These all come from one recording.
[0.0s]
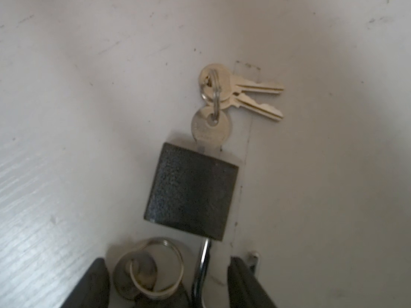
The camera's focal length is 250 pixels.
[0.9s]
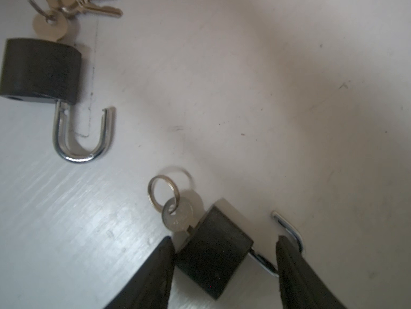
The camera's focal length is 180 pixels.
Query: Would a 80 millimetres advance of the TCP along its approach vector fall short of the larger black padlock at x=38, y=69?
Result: No
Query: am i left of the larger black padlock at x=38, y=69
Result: No
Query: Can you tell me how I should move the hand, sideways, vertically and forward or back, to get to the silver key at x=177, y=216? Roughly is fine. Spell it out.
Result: Twenty-six millimetres left, eight millimetres up, twelve millimetres forward
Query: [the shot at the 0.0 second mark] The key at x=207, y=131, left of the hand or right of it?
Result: Right
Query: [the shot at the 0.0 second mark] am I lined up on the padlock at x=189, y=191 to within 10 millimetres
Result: No
